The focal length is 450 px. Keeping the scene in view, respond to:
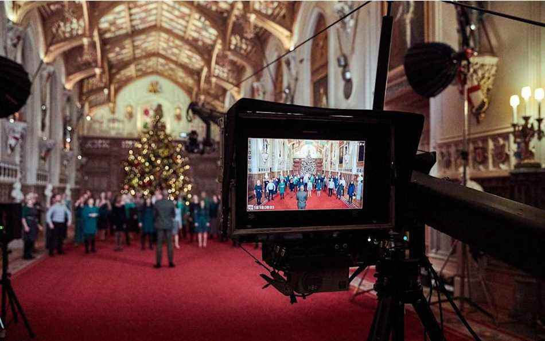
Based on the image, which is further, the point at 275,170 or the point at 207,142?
the point at 207,142

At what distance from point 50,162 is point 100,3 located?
20.6 feet

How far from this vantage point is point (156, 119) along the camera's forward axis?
69.5ft

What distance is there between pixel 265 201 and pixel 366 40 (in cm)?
823

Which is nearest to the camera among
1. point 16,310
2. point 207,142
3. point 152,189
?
point 16,310

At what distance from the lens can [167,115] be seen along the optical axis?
28406 mm

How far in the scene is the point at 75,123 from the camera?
23.2 m

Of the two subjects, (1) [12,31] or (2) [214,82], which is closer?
(1) [12,31]

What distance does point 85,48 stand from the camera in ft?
52.2

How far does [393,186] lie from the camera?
236 cm

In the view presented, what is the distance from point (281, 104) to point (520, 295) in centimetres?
422

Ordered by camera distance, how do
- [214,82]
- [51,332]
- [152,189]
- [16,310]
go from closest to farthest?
[51,332] < [16,310] < [152,189] < [214,82]

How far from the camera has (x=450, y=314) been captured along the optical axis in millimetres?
5133

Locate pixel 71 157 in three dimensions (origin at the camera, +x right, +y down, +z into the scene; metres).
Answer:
(-9.22, -0.62, 20.81)

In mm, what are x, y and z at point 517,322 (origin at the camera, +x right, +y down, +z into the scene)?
(2632, 1635, 4859)

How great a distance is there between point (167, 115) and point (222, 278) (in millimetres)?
22187

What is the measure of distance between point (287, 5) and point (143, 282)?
1026 centimetres

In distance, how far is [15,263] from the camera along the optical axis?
367 inches

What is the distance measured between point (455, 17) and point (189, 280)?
594cm

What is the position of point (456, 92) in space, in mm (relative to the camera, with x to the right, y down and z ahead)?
(2766, -1174, 6789)

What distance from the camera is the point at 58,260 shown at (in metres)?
10.1

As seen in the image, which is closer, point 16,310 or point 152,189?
point 16,310

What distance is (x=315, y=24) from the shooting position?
42.3 ft
